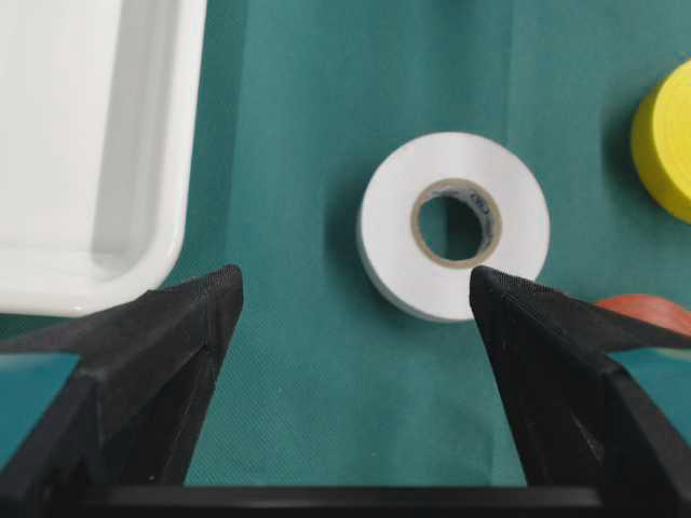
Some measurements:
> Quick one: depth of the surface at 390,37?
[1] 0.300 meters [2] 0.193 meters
1
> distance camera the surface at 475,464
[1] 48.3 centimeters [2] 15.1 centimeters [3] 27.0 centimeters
3
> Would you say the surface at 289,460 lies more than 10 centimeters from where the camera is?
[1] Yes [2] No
1
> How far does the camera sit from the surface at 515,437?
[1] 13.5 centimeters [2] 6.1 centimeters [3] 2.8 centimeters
1
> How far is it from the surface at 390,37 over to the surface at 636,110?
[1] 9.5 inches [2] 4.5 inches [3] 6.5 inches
2
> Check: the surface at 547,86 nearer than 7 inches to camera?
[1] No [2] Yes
1
